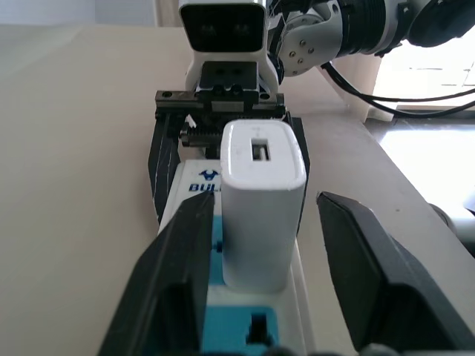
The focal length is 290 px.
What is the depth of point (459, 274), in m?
0.15
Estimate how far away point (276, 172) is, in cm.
8.4
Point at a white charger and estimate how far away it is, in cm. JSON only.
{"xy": [262, 201], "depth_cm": 8.2}
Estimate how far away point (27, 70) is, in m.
0.35
